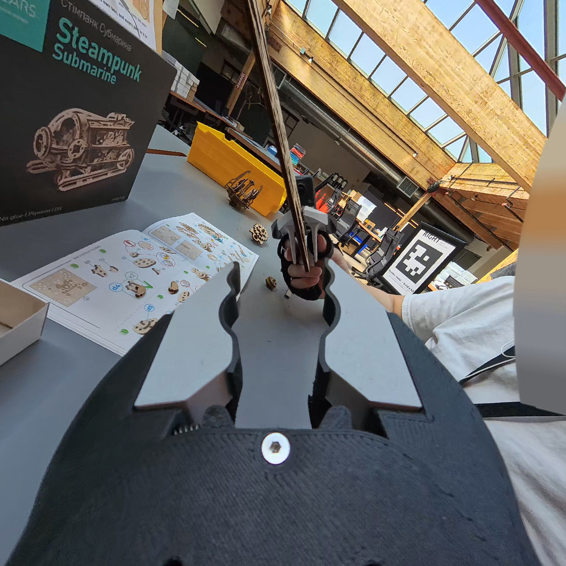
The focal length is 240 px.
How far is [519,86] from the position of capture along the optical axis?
4245 millimetres

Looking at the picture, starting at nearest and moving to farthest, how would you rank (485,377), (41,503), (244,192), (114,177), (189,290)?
(41,503) < (189,290) < (114,177) < (485,377) < (244,192)

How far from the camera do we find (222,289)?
10.6 cm

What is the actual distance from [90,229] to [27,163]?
0.077 m

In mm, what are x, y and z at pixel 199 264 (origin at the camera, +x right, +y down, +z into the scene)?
(-109, -24, 311)

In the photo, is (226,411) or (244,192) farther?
(244,192)

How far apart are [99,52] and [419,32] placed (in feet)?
16.532

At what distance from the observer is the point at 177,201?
1.391ft

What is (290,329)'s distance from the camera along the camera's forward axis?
32.7 centimetres

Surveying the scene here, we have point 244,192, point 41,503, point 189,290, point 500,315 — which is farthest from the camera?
point 244,192

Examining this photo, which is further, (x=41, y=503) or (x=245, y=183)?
(x=245, y=183)

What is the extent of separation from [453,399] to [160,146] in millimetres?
773

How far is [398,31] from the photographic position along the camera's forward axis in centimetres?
334.7

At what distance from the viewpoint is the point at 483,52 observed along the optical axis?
4130 millimetres

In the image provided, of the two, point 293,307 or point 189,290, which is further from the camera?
point 293,307

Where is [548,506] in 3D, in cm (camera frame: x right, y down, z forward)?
(24.4, 20.6, 21.9)

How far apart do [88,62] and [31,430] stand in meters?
0.240

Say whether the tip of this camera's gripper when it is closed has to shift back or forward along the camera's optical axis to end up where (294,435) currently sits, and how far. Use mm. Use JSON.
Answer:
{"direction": "back", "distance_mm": 101}

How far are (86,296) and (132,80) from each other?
198 millimetres

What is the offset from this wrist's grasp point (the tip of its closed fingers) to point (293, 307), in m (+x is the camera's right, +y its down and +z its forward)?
(0.018, 0.054, 0.230)

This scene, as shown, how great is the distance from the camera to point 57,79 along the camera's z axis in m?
0.161

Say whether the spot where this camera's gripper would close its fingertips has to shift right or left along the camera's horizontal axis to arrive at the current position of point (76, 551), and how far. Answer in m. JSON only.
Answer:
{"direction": "left", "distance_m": 0.033}

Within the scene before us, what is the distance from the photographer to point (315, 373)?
0.278 metres

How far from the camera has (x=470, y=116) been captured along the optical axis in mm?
3689

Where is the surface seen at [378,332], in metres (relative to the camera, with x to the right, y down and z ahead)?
(0.034, 0.018, 0.083)

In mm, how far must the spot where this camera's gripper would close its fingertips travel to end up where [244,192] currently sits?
492

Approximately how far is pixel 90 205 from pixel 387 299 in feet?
1.767
